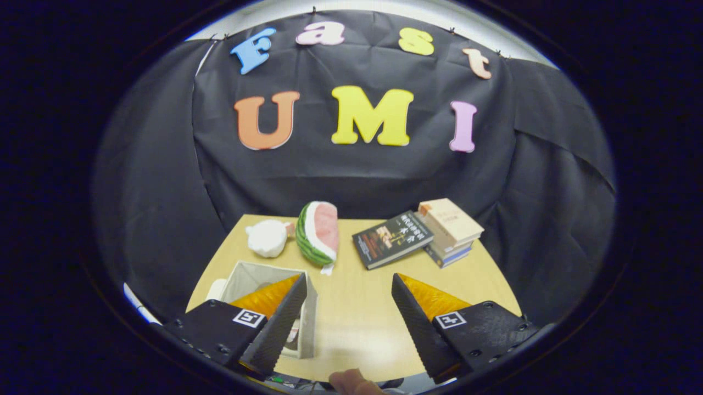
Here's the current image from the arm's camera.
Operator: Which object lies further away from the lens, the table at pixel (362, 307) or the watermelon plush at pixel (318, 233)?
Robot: The watermelon plush.
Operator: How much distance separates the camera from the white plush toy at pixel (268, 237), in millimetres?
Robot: 540 millimetres.
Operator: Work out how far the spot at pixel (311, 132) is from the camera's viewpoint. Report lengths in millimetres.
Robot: 715 millimetres.
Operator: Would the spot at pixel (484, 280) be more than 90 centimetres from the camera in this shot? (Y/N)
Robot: N.
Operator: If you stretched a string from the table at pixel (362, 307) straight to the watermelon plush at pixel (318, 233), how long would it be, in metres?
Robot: 0.297 metres.
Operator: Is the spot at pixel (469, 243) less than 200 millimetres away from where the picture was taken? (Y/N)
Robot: N.
